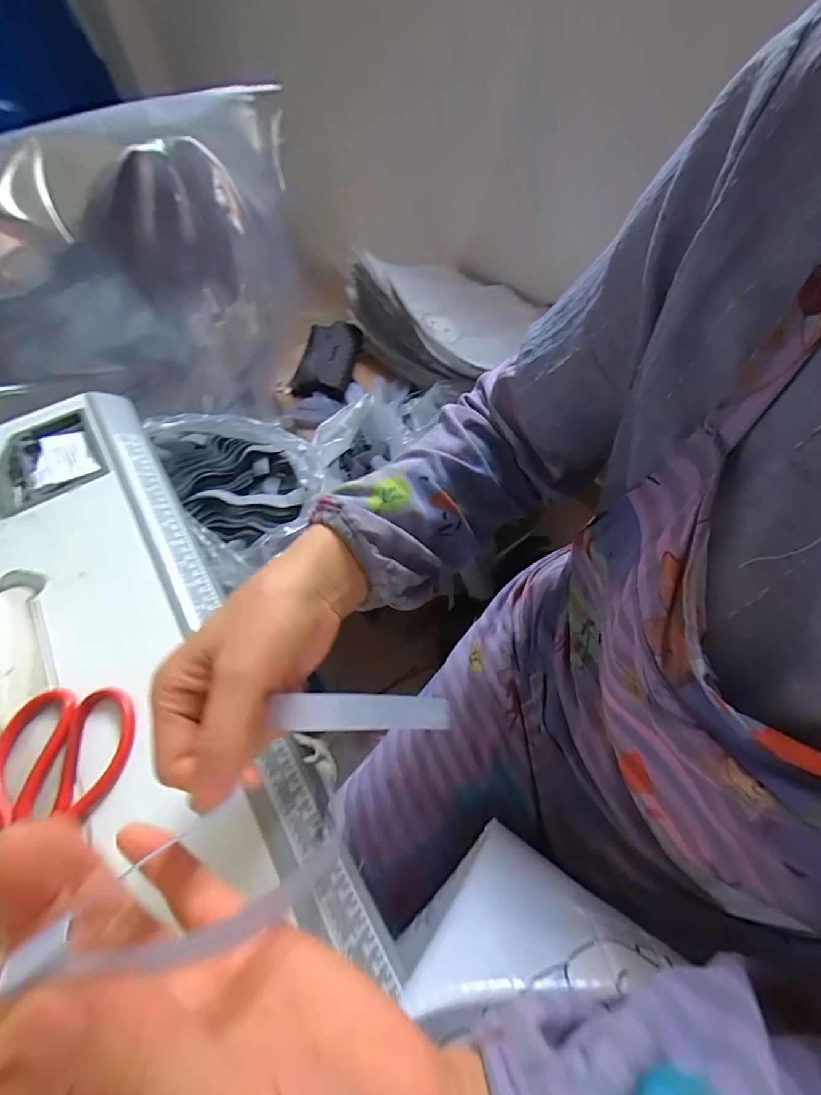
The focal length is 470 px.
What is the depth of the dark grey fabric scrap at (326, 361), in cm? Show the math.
Endpoints: (341, 320), (312, 396)
Actual size ≈ 19.0 cm
Size in pixels = √((341 - 312)² + (396 - 320)²) = 81 px
Depth = focal length · actual size / size in pixels = 470 · 19.0 / 81 = 110.2 cm
